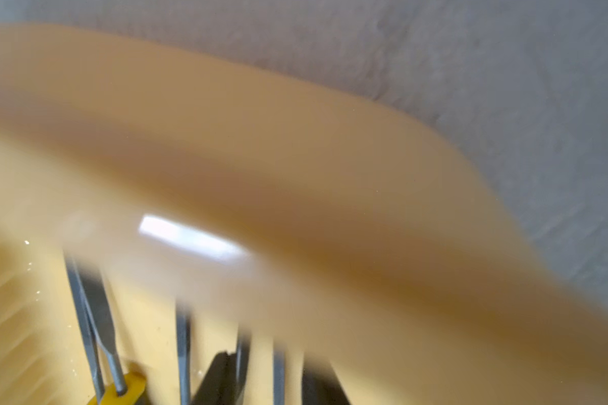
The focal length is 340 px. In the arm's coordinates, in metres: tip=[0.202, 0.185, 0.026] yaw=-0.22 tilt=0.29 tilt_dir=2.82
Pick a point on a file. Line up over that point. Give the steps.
File: pixel (279, 386)
Spot straight below the gripper: (287, 329)
Error right in the picture ~ -0.001 m
Error up in the picture ~ -0.023 m
Picture right, in the arm's axes = (cos(yaw), sin(yaw)) = (cos(-0.22), sin(-0.22)) = (0.976, -0.218)
Picture up, in the arm's axes = (-sin(yaw), cos(yaw)) = (0.218, 0.976)
Move = error right * picture right + error up * picture up = -0.001 * (0.976, -0.218) + (-0.023) * (0.218, 0.976) = (-0.006, -0.022) m
Goal = tip + move = (0.202, 0.185) + (-0.006, -0.022) = (0.196, 0.163) m
Distance to move = sqrt((-0.006)**2 + (-0.022)**2) = 0.023 m
Lined up before the move (within 0.02 m)? 0.023 >= 0.02, so no
